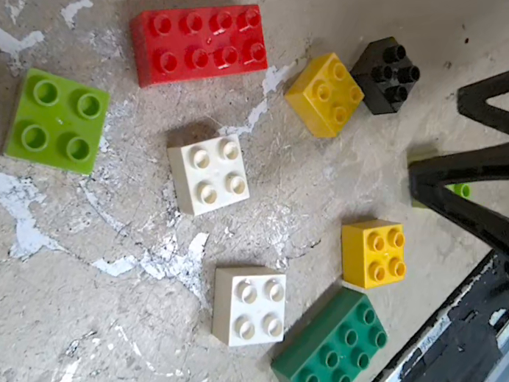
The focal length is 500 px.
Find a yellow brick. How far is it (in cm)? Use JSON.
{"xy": [323, 95], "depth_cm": 27.3}
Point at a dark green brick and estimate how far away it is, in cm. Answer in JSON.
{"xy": [323, 358], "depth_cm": 26.7}
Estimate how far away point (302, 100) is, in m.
0.27
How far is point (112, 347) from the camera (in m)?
0.23
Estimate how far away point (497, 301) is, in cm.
37.0
